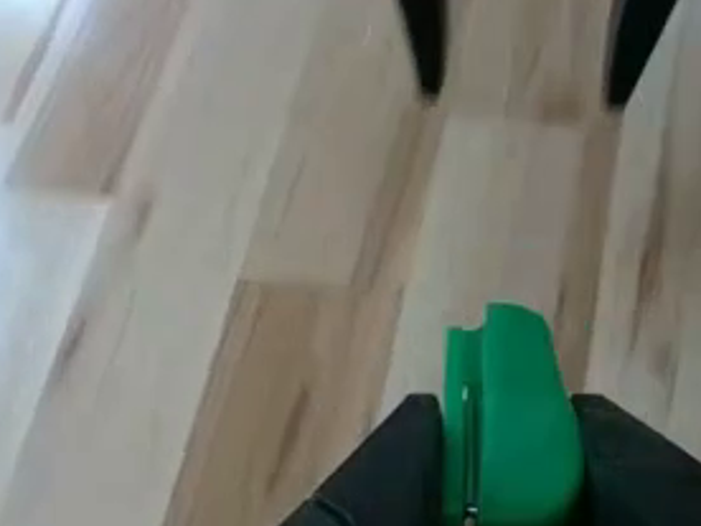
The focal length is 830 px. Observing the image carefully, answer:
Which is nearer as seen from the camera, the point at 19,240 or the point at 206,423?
the point at 206,423

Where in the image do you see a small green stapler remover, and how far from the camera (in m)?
[509, 440], 0.089 m

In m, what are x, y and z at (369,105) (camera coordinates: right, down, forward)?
(0.006, -0.041, 0.221)

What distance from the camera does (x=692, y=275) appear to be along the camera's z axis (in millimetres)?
175

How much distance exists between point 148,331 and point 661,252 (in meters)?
0.125

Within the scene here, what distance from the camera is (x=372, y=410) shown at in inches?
7.22

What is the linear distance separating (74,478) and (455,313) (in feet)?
0.321

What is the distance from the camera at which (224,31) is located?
249 millimetres

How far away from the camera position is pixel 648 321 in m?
0.173

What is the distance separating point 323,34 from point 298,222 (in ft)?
0.197

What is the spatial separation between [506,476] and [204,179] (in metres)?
0.157

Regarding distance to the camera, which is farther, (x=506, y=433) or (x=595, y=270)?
(x=595, y=270)

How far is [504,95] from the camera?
21.1 centimetres

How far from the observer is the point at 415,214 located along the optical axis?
0.664ft

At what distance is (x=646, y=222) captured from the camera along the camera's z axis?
0.184m

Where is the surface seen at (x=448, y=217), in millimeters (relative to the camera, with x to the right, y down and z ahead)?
(24, -11, 199)

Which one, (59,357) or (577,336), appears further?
(59,357)

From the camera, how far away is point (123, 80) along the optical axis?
9.91 inches
